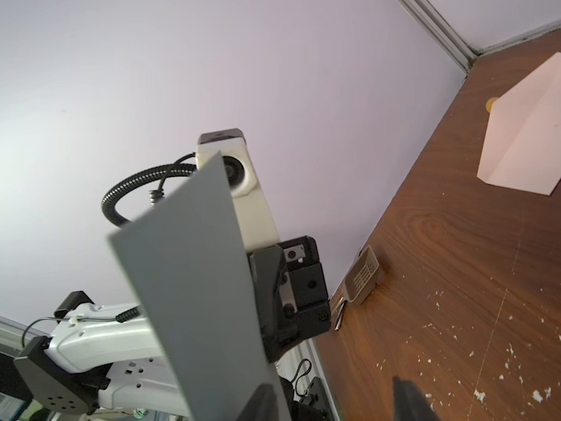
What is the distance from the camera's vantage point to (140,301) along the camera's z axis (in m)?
0.07

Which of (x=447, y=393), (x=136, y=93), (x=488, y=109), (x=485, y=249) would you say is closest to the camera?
(x=447, y=393)

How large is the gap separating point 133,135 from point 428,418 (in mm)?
740

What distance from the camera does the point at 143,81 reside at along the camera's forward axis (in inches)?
27.01

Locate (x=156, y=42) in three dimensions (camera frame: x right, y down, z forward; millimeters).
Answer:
(-243, -314, 677)

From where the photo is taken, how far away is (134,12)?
66.5cm

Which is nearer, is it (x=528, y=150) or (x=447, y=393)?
(x=447, y=393)

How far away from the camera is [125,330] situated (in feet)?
1.27

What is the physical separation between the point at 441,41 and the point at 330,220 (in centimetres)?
48.3

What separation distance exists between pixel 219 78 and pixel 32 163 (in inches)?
15.70

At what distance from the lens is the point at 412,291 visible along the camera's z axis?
0.54 meters

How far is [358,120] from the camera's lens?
738 millimetres

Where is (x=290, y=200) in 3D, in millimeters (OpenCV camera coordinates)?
(30, -21, 753)

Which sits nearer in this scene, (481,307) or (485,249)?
(481,307)

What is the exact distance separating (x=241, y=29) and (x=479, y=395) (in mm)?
735

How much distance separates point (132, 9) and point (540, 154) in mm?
768

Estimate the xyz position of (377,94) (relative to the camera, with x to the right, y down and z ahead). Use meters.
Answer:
(0.236, -0.260, 0.732)

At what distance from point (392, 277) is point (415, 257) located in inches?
2.52

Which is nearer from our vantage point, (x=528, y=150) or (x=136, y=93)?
(x=528, y=150)

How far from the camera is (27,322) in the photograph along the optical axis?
2.454ft

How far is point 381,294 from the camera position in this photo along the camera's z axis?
2.020ft

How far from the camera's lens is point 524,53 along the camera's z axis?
0.58 meters

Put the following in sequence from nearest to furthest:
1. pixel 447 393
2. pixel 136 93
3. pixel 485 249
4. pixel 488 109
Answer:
pixel 447 393 < pixel 485 249 < pixel 488 109 < pixel 136 93
